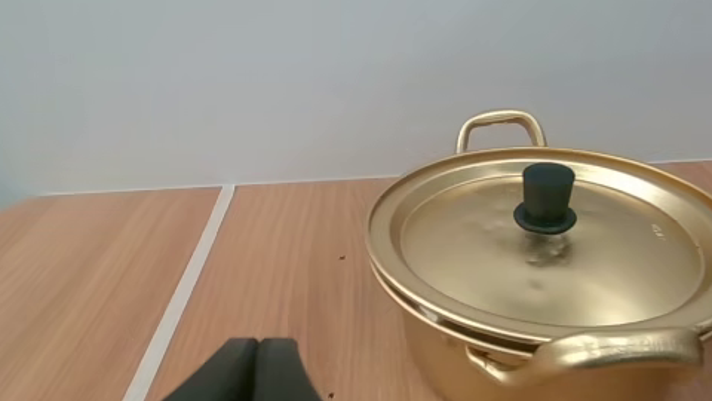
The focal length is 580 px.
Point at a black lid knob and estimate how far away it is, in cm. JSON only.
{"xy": [543, 213], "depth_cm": 26.2}
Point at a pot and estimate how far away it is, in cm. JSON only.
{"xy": [564, 279], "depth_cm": 23.7}
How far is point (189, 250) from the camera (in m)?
0.425
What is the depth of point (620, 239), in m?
0.257
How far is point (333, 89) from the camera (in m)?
0.458
